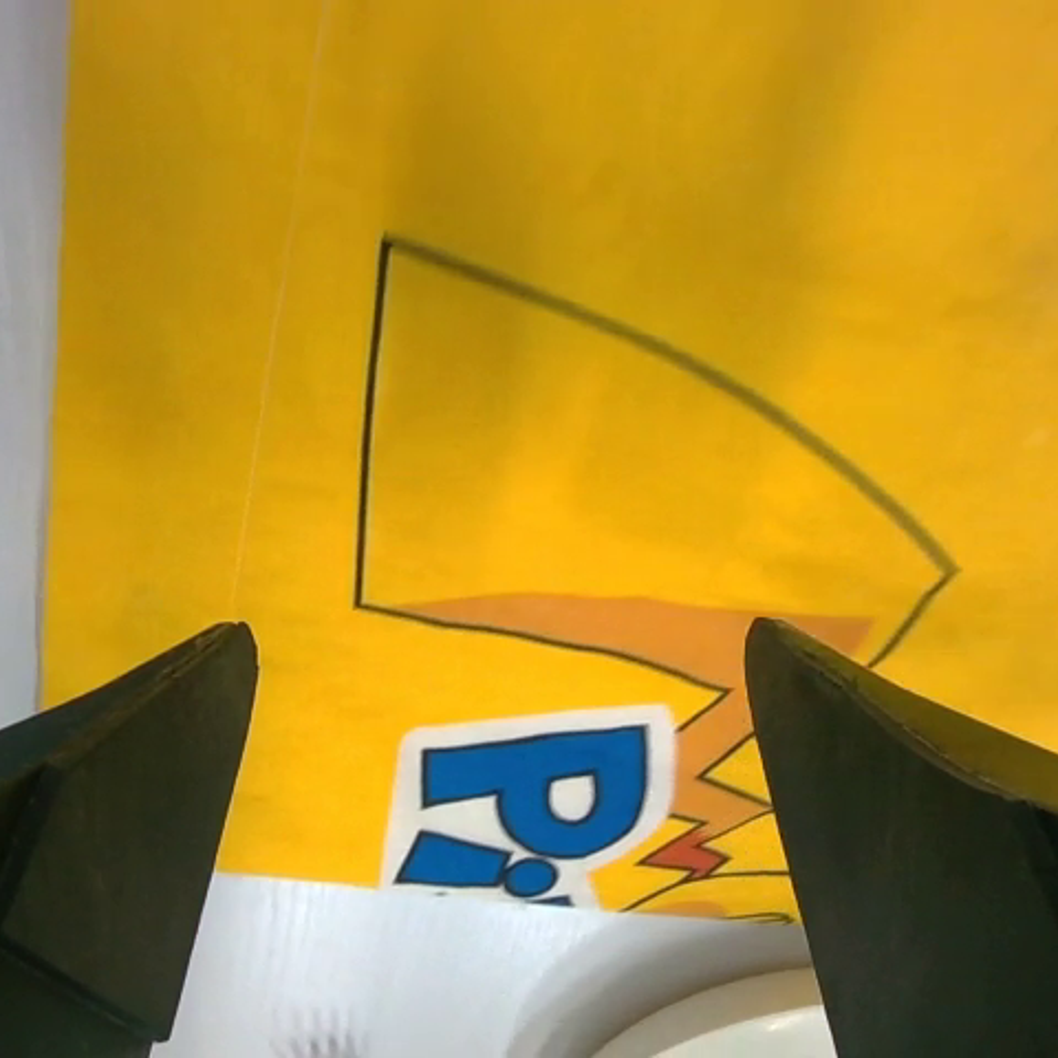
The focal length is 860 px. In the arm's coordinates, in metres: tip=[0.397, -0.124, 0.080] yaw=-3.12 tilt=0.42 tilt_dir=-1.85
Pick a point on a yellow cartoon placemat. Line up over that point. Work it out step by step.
Yellow cartoon placemat: pixel (516, 347)
Spot straight below the gripper: (467, 502)
Gap right in the image ≈ 0.011 m
Gap up in the image ≈ 0.037 m
Image right, in the arm's axes = (cos(yaw), sin(yaw)) = (cos(-3.12), sin(-3.12)) = (-1.000, -0.022)
Image up, in the arm's axes = (-sin(yaw), cos(yaw)) = (0.022, -1.000)
Move = gap right · image right + gap up · image up = 0.011 · (-1.000, -0.022) + 0.037 · (0.022, -1.000) = (-0.010, -0.037) m
Target = tip + move = (0.397, -0.124) + (-0.010, -0.037) = (0.387, -0.161) m
Length of the move = √((-0.010)² + (-0.037)²) = 0.038 m
Lined up before moving (within 0.02 m)? 0.038 ≥ 0.02, so no
